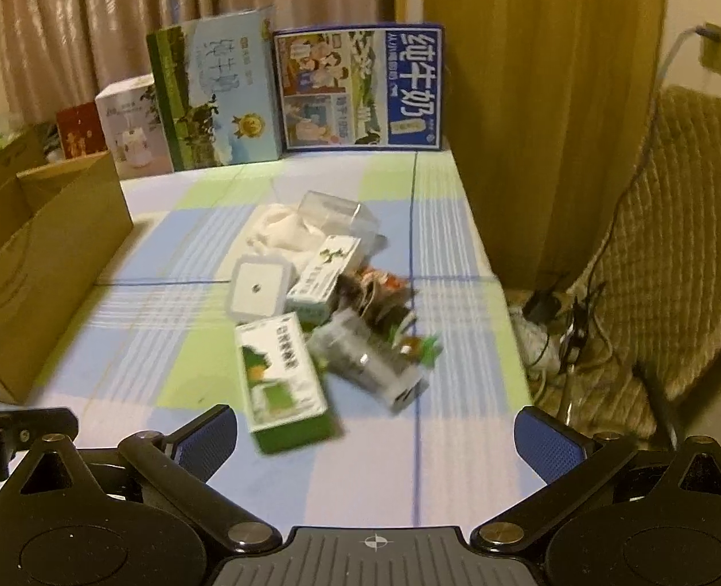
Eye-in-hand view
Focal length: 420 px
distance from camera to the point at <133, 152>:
693 millimeters
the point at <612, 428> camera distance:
441 millimeters
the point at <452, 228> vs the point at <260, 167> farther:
The point at <260, 167>
